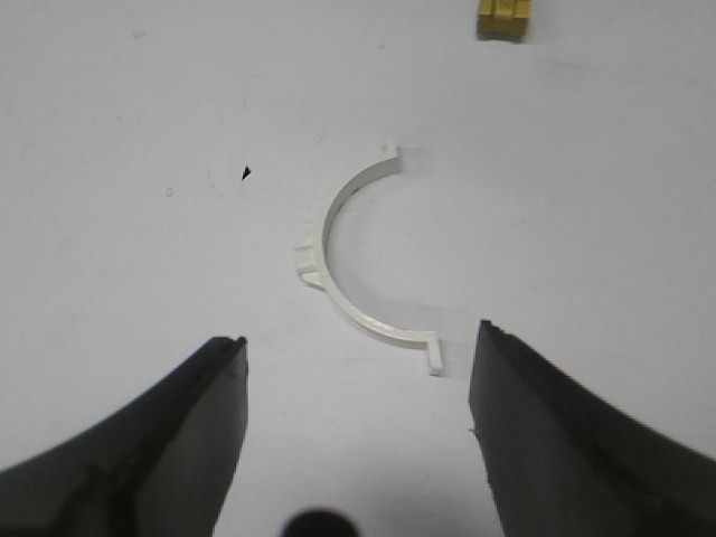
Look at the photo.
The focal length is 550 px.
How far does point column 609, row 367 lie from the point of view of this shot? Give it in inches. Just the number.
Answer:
12.1
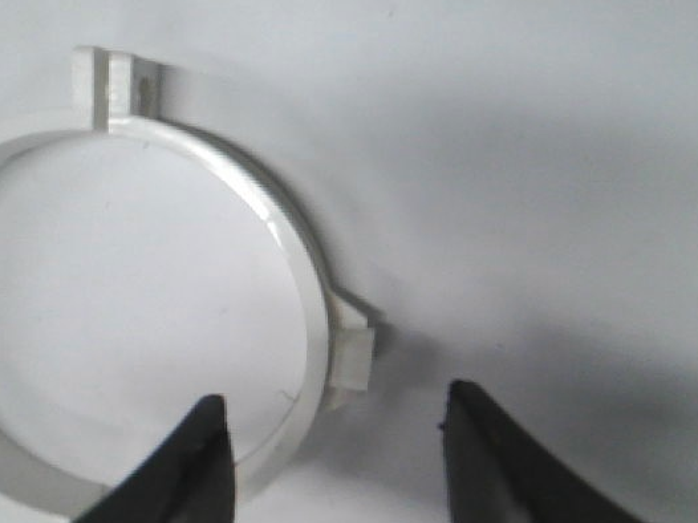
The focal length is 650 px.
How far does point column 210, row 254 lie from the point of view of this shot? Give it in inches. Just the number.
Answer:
7.4
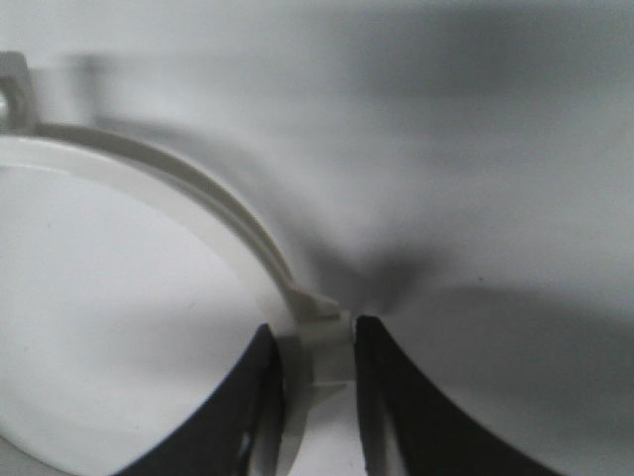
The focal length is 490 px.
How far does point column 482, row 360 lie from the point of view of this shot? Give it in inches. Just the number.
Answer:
5.5
